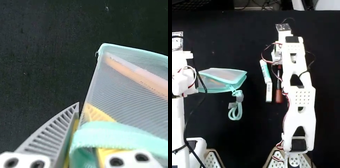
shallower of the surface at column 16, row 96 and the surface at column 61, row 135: The surface at column 61, row 135.
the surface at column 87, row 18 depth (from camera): 257 millimetres.
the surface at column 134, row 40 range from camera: 257 millimetres.
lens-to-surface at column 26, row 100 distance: 258 millimetres.
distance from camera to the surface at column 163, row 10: 257 millimetres.
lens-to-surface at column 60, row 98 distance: 258 millimetres.
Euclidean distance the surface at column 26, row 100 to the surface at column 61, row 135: 183 millimetres.
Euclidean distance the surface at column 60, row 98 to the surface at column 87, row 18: 136 millimetres.
